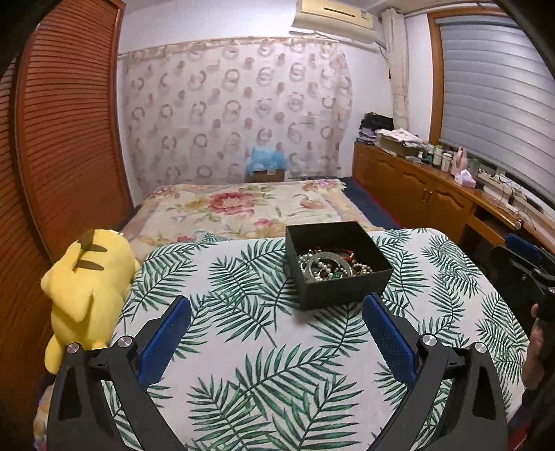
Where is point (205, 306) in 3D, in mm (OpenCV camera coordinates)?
(-99, 97, 273)

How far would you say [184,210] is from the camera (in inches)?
43.37

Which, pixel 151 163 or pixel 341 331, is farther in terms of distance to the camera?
pixel 151 163

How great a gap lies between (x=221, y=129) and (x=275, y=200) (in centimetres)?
111.5

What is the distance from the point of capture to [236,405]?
0.163 m

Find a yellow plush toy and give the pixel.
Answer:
(83, 288)

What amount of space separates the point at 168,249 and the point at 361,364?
0.370m

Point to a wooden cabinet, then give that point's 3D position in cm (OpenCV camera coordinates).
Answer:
[416,187], at (106.2, -36.8, 134.8)

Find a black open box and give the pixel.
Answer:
(342, 291)

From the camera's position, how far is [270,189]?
1364mm

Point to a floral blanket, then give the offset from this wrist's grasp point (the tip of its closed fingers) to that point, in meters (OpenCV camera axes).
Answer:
(243, 208), offset (-0.184, -0.184, 1.013)

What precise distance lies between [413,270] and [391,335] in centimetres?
32.1

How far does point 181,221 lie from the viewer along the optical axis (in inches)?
39.51

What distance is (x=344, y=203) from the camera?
123.3 cm

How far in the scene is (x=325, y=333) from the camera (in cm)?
24.0

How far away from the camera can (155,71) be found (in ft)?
4.306

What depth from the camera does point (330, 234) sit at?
356 mm

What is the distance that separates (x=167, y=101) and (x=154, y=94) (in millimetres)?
166

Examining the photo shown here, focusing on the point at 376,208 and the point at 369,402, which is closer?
the point at 369,402

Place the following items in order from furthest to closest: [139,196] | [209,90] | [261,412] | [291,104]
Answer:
[139,196] > [291,104] > [209,90] > [261,412]

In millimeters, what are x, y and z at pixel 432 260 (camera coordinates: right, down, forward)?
(314, 49, 349)

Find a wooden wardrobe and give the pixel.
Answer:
[66,139]

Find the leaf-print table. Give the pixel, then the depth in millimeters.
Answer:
[264,364], 206 millimeters
